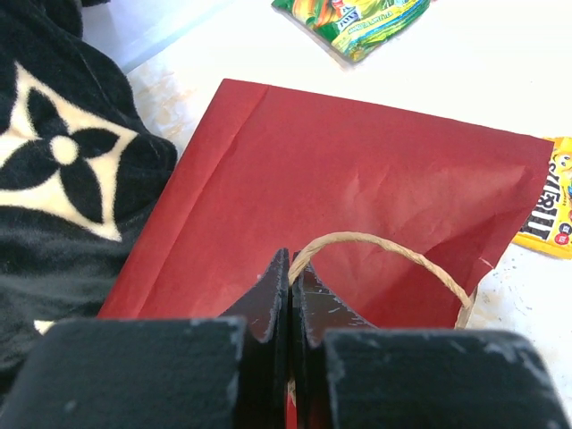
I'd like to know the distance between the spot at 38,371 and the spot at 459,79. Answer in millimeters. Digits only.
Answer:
472
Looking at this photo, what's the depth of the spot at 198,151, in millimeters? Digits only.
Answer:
291
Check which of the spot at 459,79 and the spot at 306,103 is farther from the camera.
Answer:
spot at 459,79
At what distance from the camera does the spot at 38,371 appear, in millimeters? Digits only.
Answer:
31
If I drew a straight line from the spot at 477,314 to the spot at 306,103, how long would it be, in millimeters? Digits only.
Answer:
260
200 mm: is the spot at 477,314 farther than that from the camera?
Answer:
Yes.
